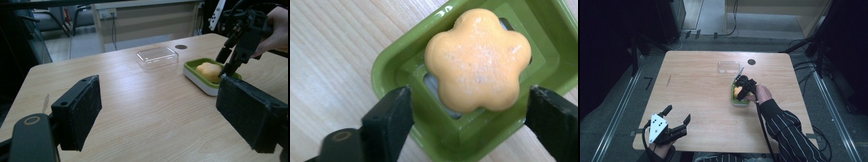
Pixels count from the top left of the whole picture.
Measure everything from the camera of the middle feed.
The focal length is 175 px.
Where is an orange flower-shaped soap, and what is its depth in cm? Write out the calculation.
Location: (477, 59)
Opposite edges: (441, 100), (515, 32)
Apparent size = sqrt((515 - 441)^2 + (100 - 32)^2) = 100 px
Real size: about 4.8 cm
Depth = focal length * real size / apparent size = 175 * 4.8 / 100 = 8.4 cm
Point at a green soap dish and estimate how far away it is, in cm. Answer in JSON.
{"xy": [567, 44], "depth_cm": 11.3}
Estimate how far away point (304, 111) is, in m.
0.136
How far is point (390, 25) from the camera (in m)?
0.133
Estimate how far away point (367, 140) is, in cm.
6.5
